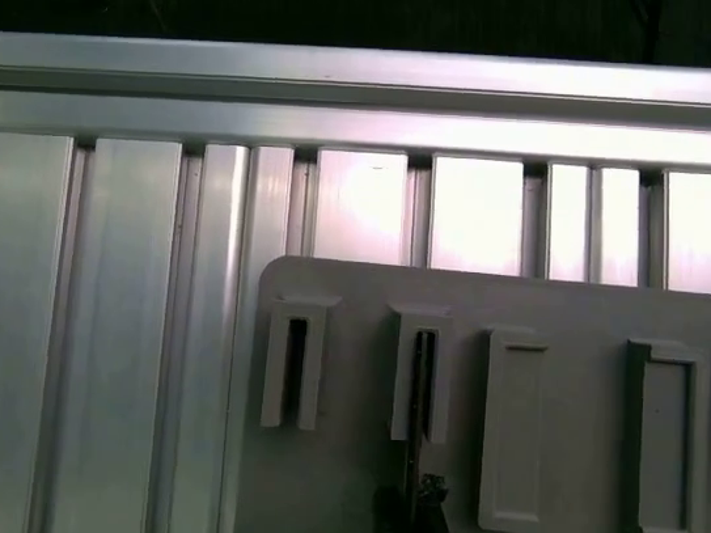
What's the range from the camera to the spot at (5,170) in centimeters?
roughly 17.3 cm
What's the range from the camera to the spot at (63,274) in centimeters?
roughly 17.3 cm
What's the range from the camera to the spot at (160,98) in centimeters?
roughly 17.6 cm
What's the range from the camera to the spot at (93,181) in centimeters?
roughly 17.4 cm
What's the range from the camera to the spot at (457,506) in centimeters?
roughly 16.7 cm
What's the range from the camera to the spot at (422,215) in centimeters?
roughly 17.8 cm
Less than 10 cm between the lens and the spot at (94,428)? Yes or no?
no
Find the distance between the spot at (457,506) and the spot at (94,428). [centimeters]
roughly 12.2 cm
